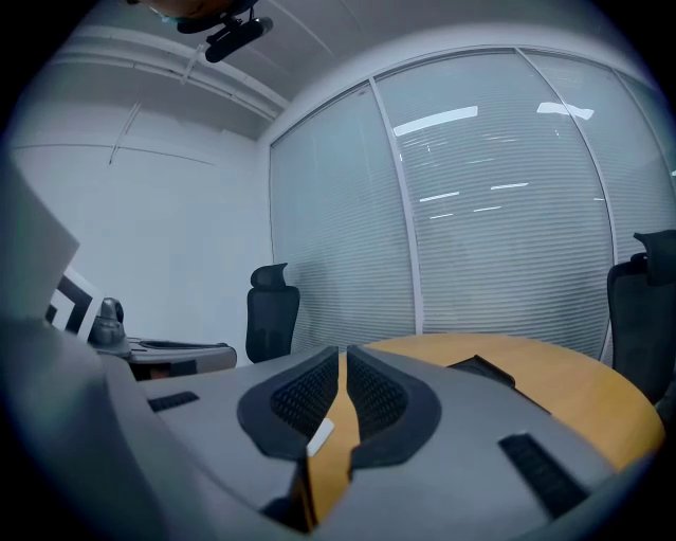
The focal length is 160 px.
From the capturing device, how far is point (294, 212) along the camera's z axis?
3.756 feet

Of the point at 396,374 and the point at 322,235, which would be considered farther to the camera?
the point at 322,235

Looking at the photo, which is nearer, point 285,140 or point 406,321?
point 406,321

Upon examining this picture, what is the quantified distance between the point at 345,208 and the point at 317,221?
22.0 cm

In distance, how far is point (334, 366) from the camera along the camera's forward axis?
0.318 ft

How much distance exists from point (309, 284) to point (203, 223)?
98.1 cm

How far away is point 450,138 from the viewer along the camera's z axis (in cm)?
53.7

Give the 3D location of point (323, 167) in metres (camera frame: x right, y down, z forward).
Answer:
(-0.102, -0.692, 0.969)

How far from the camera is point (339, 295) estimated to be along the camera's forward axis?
3.162 ft

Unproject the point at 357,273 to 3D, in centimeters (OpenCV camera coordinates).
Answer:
(10.6, 1.8, 88.3)

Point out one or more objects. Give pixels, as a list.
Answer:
- box (481, 370)

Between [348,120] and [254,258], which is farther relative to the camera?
[254,258]

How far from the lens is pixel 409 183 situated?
26.66 inches

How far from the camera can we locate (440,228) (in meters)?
0.623

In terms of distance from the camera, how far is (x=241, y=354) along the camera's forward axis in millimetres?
1108

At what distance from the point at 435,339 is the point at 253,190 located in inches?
71.66

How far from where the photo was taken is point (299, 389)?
6.7cm

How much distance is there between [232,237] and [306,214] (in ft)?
2.238
